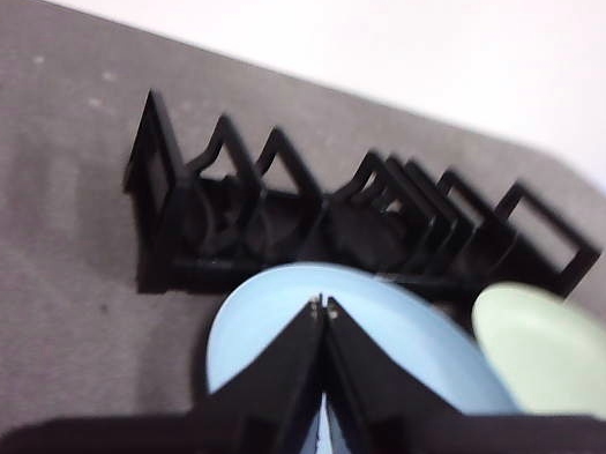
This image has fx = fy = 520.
Which object has the greater depth, pixel 357,423 or the blue plate seen at 406,329?
blue plate seen at 406,329
Which object has the greater depth, the rack seen at 337,221 or pixel 277,111?
pixel 277,111
Which object has the greater depth, pixel 191,357 or pixel 351,5?
pixel 351,5
Which object has the greater depth, pixel 13,150 or pixel 495,169?
pixel 495,169
What is the depth value of pixel 29,366? I need it in inches.
9.7
